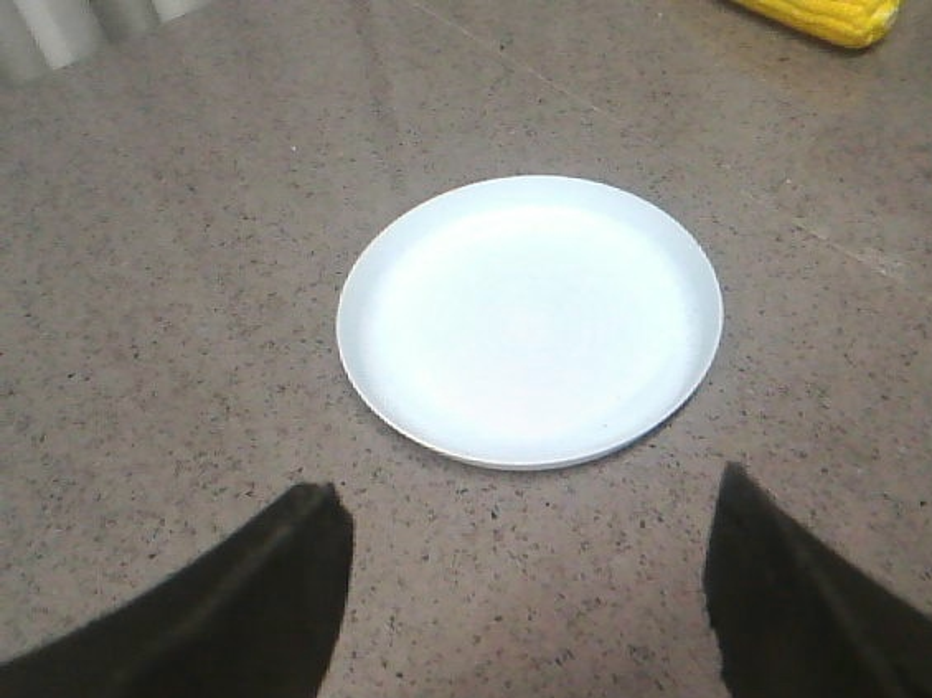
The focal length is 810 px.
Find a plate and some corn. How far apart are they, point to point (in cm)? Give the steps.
Plate: at (530, 320), depth ≈ 40.0 cm
Corn: at (851, 33), depth ≈ 51.5 cm
Gap across the image ≈ 27.6 cm
Depth gap = 51.5 - 40.0 = 11.5 cm
Straight-line distance = √(gap across the image² + depth gap²) = √(27.6² + 11.5²) = 29.9 cm
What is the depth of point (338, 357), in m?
0.398
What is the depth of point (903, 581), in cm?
31.3
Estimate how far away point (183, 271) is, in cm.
44.2
